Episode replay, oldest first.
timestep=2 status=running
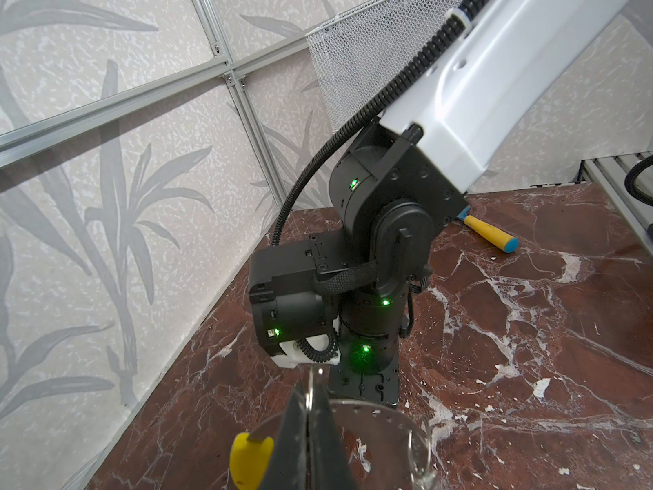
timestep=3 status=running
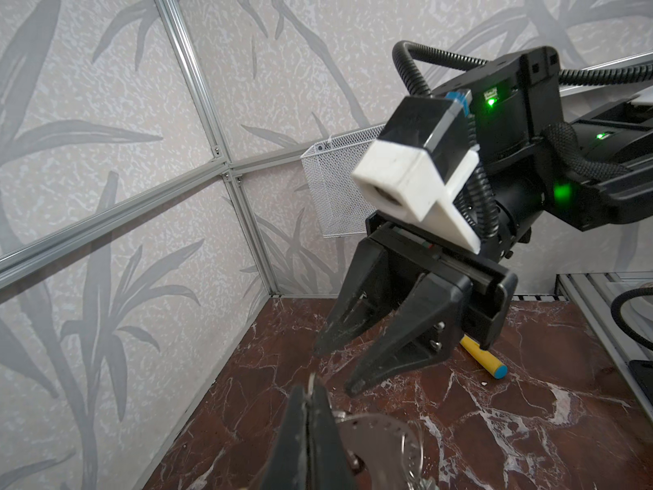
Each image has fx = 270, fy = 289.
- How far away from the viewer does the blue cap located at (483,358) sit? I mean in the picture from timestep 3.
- It's 19.0 inches away.
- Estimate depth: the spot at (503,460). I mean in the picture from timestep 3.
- The camera is 14.9 inches from the spot at (503,460).
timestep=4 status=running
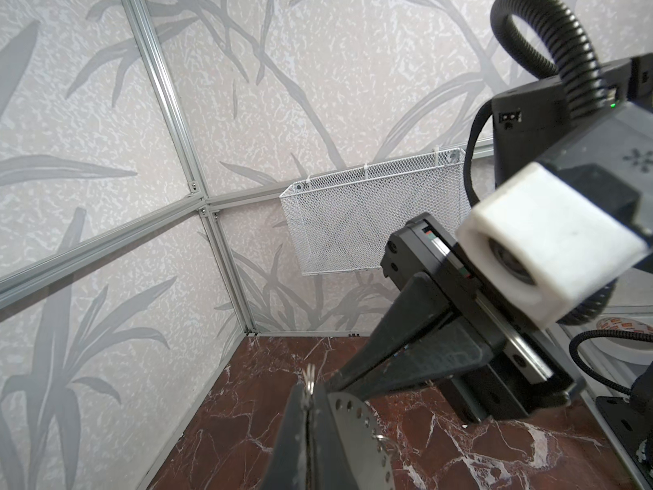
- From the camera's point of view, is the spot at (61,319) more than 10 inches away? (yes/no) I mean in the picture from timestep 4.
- yes
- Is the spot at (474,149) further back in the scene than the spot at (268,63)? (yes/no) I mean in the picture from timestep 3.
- no
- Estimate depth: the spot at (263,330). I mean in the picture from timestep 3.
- 27.8 inches from the camera.
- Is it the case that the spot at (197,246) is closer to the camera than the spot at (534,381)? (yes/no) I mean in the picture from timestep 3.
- no
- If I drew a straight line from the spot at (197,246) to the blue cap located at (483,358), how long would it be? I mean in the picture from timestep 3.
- Straight line: 24.5 inches.
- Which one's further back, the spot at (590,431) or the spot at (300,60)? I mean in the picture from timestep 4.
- The spot at (300,60) is further away.
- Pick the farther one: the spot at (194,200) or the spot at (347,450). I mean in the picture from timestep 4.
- The spot at (194,200), it's more distant.
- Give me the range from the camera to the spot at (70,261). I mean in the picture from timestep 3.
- 15.9 inches from the camera.
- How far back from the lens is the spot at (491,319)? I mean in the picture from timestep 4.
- I'd estimate 5.3 inches.
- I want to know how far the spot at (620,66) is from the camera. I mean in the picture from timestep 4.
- 4.7 inches from the camera.
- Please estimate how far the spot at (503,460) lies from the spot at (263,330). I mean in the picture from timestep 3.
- roughly 20.4 inches
